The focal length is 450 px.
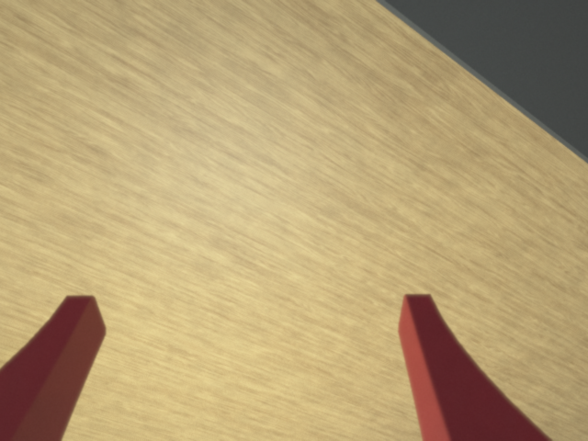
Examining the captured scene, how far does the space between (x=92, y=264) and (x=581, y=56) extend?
1364mm

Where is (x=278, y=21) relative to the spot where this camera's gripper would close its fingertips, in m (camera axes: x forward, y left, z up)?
(0.847, 0.022, 0.438)

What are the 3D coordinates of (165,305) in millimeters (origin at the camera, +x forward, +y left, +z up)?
(1433, 404, -268)

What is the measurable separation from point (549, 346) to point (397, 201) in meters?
0.867

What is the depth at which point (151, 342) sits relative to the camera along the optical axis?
1534 mm

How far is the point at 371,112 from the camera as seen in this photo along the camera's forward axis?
106.3cm

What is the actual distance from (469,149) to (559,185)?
28.7 cm

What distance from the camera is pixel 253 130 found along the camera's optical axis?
1089mm

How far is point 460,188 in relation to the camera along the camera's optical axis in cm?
118.6

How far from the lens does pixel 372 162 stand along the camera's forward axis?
3.739ft

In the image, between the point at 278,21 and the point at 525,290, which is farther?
the point at 525,290

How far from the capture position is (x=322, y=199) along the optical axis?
1205mm

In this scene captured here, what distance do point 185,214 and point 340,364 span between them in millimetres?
799

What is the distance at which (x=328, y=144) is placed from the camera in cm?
111.1

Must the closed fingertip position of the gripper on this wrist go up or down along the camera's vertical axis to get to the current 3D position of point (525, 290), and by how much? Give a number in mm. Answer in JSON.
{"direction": "down", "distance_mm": 201}

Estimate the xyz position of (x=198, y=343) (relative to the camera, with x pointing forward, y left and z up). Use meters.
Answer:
(1.539, 0.323, -0.416)

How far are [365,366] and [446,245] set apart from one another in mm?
583

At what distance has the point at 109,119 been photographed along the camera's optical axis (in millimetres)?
1073

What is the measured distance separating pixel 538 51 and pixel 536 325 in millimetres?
1557

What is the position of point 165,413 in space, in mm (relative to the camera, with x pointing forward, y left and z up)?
(1781, 503, -759)

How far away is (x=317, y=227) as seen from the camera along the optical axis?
49.52 inches
